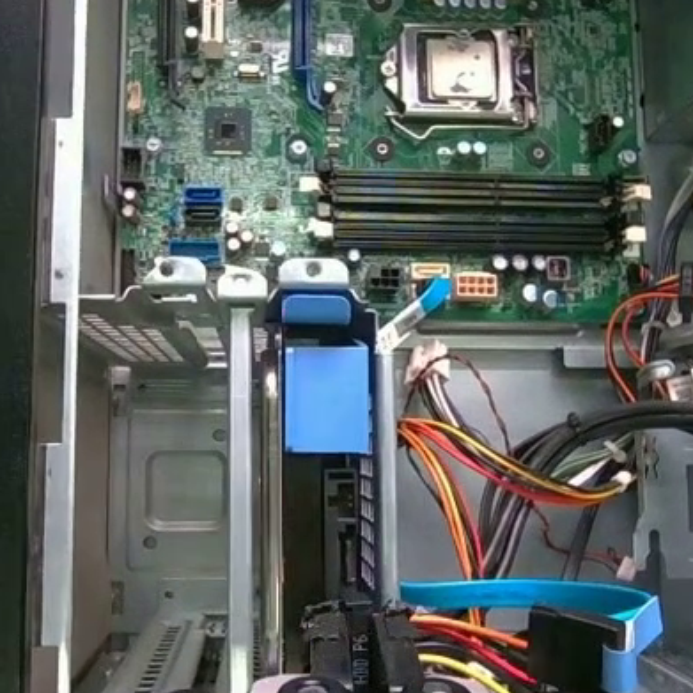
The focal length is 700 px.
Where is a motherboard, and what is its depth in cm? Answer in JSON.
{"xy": [406, 109], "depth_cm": 33.1}
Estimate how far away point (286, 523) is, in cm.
17.7
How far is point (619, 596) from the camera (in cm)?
17.6
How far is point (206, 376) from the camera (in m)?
0.328
